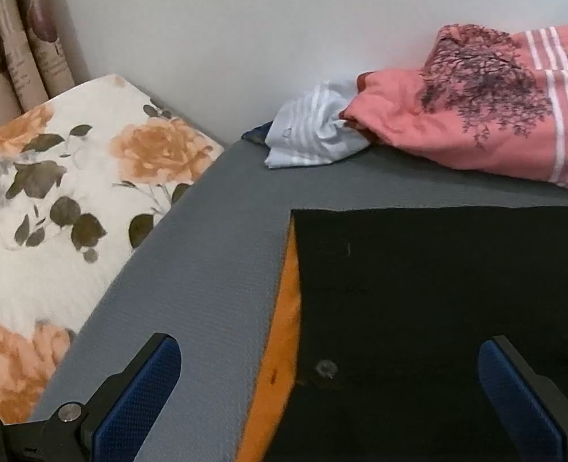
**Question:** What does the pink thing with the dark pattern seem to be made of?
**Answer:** Fabric

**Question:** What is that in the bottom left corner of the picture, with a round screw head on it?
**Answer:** It is one of the gripper's fingers, with a dark blue pad.

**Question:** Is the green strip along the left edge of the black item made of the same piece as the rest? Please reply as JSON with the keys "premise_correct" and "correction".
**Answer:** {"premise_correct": false, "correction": "The strip along the left edge of the black item is orange, not green."}

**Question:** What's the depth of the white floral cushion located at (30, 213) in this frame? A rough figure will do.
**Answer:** 0.38 meters.

